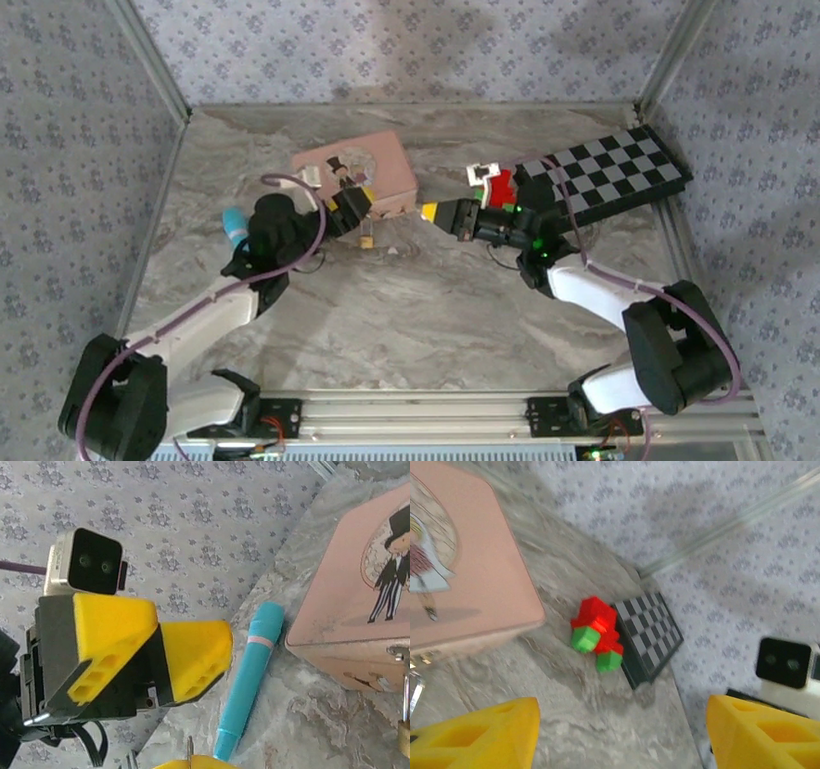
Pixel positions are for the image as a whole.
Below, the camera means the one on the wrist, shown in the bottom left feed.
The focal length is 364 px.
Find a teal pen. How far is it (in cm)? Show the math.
Position in the image: (250, 676)
Endpoints: (235, 676), (260, 685)
Apparent size = sqrt((260 - 235)^2 + (685 - 676)^2) = 27 px
Physical size: about 3.6 cm
Depth = focal length * physical size / apparent size = 364 * 3.6 / 27 = 48.5 cm
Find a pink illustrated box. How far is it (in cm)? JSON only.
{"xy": [407, 593], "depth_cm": 25.9}
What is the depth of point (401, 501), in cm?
32.3
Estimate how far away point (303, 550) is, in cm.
62.0
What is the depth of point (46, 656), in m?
0.18
